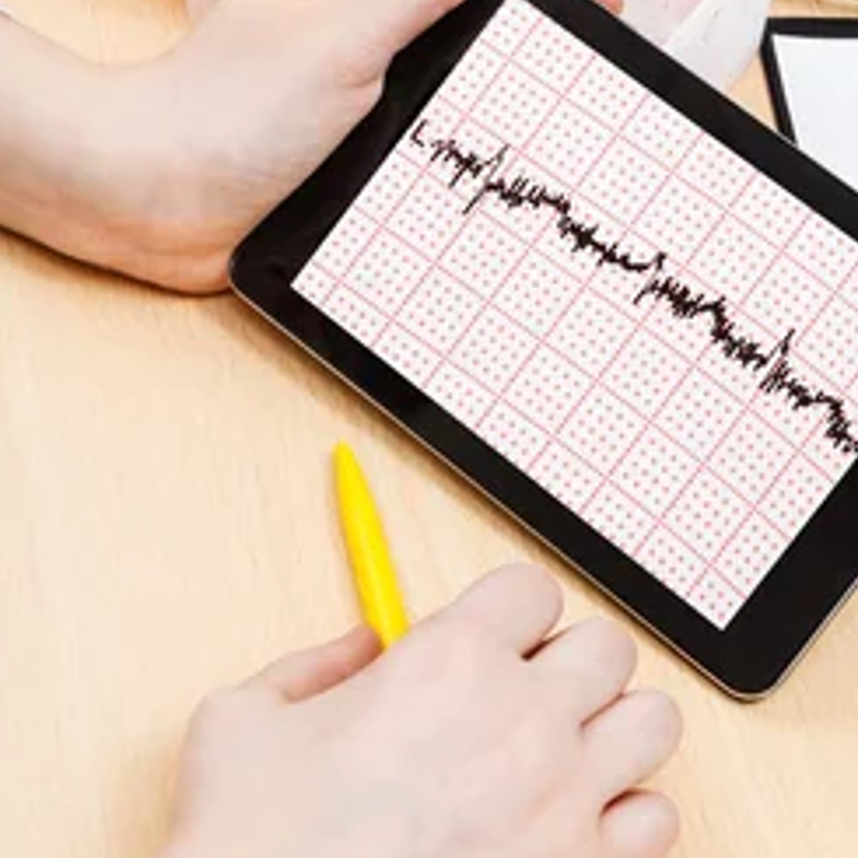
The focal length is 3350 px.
Pixel column 485, row 264 has a depth from the camera of 117 centimetres.
Seen from the camera, the yellow pen located at column 369, row 548 lies at a depth of 114 centimetres.
The distance from the camera to the tablet computer located at column 639, row 320 is 116 centimetres.
The straight-line distance between the yellow pen located at column 369, row 548 and the tablet computer located at column 639, row 320 is 12 centimetres.
Measured from the camera, pixel column 831, row 856 is 111 centimetres away.
